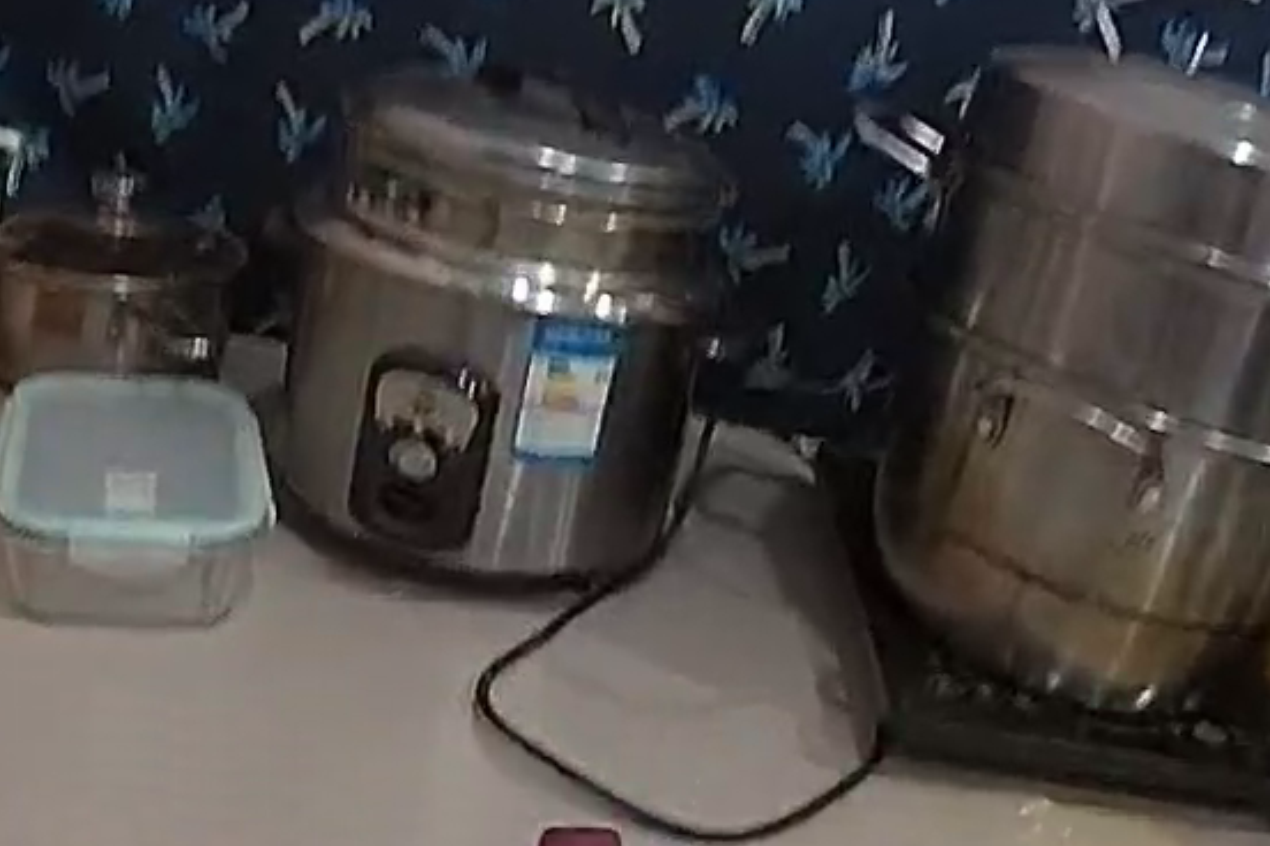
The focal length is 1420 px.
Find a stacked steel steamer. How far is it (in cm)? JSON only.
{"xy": [1153, 389], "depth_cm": 63.1}
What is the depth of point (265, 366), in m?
0.961
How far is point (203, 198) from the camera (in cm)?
100.3
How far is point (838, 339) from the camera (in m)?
1.053
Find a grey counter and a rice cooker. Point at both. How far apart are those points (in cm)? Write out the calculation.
Grey counter: pixel (348, 757), depth ≈ 63.4 cm
Rice cooker: pixel (498, 343), depth ≈ 70.9 cm
Difference in the image plane ≈ 20.8 cm
Depth difference = 70.9 − 63.4 = 7.5 cm
Total distance = √(difference in the image plane² + depth difference²) = √(20.8² + 7.5²) = 22.1 cm
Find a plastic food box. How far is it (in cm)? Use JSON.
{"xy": [129, 497], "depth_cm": 67.6}
